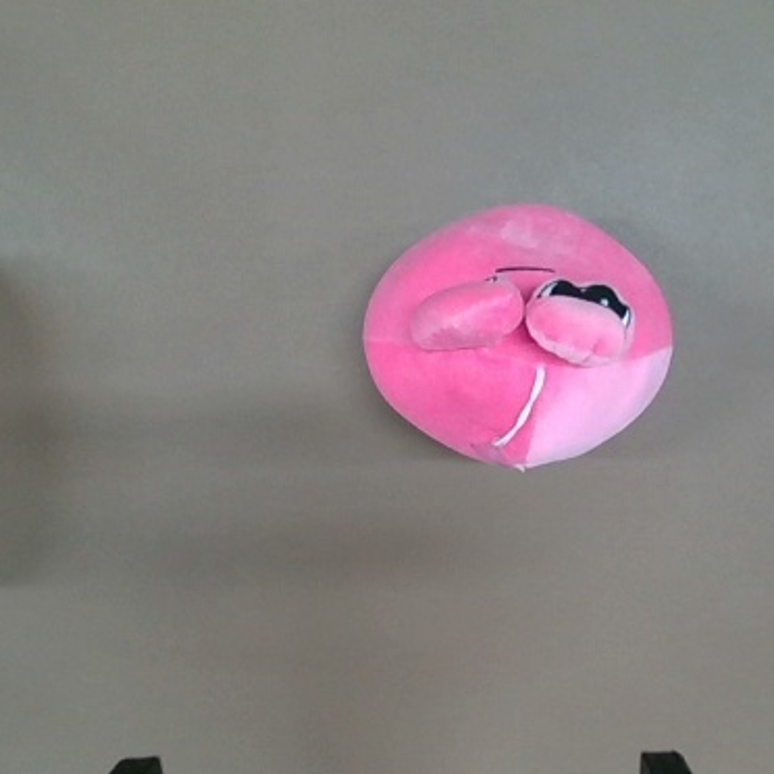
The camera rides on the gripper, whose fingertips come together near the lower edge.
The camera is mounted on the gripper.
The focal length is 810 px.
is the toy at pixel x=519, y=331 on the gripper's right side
yes

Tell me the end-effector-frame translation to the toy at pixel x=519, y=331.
47 millimeters right / 105 millimeters up / 280 millimeters forward

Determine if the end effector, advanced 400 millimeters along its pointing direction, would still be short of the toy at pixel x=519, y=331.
no

